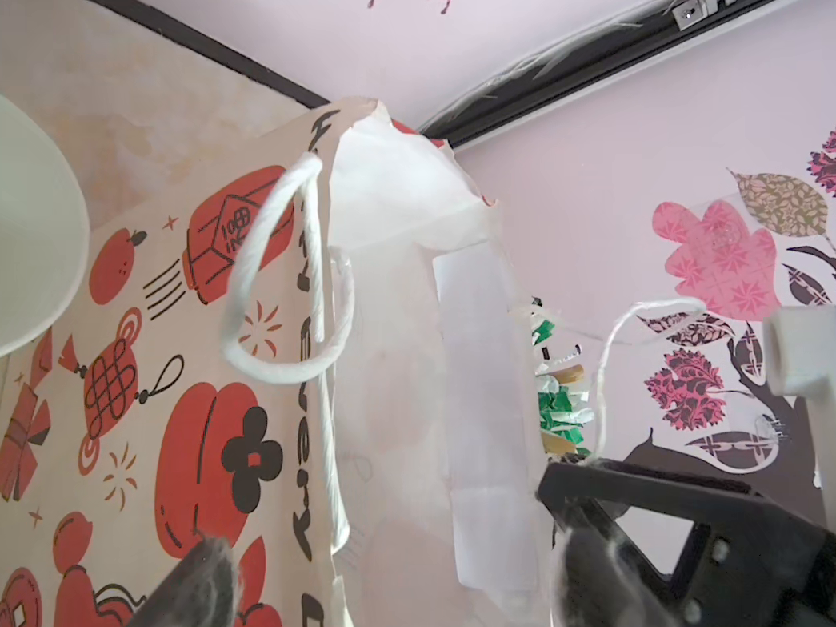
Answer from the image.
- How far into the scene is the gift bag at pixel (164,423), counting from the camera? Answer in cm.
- Estimated at 19.0 centimetres.
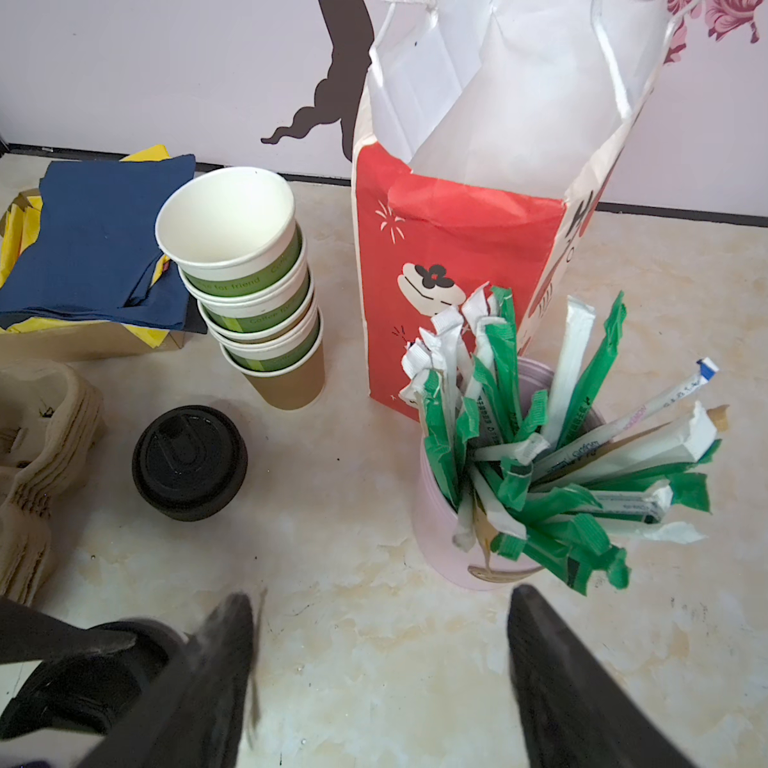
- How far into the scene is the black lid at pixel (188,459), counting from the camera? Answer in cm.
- Estimated at 35.6 centimetres.
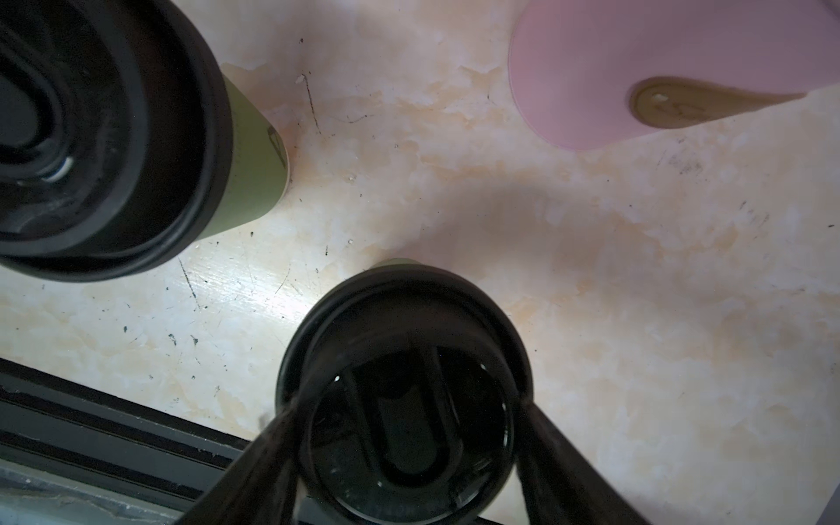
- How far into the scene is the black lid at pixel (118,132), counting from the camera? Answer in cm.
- Estimated at 7.3 centimetres.
